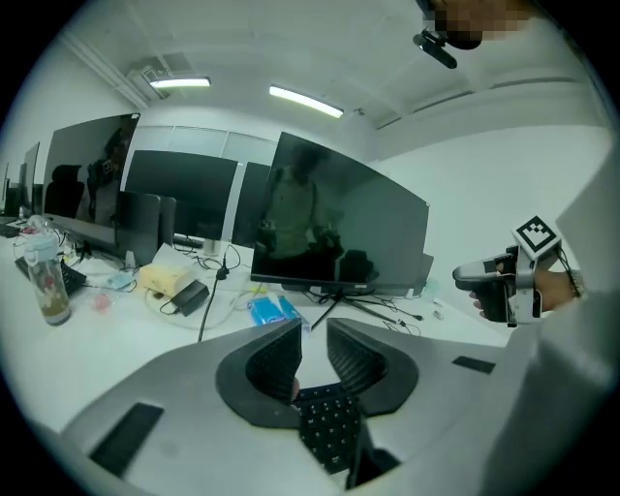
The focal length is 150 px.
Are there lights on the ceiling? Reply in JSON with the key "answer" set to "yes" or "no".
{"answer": "yes"}
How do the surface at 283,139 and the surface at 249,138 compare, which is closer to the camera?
the surface at 283,139
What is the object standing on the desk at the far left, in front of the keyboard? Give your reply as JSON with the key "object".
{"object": "clear drink bottle"}
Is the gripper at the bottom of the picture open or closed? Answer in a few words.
It is open.
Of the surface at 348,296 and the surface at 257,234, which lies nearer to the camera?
the surface at 257,234
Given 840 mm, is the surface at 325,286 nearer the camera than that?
yes
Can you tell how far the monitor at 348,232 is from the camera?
about 367 mm
